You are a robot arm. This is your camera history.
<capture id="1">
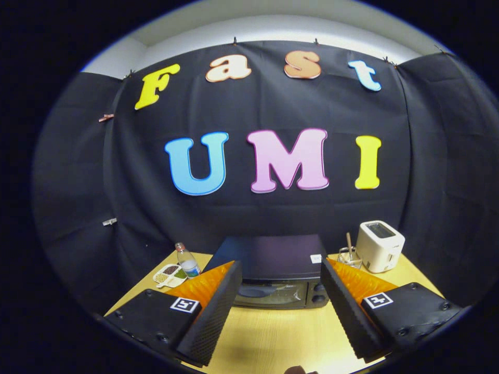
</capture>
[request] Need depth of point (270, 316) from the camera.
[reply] 344 mm
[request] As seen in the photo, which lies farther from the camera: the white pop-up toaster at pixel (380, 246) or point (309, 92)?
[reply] point (309, 92)
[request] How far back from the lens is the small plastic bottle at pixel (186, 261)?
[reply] 533 mm
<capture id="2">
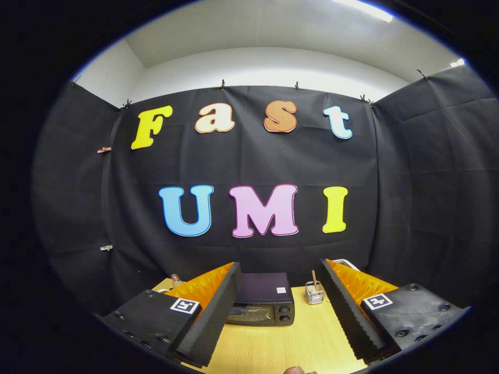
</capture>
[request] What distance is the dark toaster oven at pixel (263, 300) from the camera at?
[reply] 428 mm
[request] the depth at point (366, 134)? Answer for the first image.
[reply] 724 mm
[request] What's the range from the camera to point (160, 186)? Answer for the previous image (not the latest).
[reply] 912 mm
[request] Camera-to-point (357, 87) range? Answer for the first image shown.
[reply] 684 mm
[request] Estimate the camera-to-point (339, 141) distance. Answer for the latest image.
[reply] 963 mm
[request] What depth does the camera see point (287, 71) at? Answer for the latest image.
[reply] 1131 mm
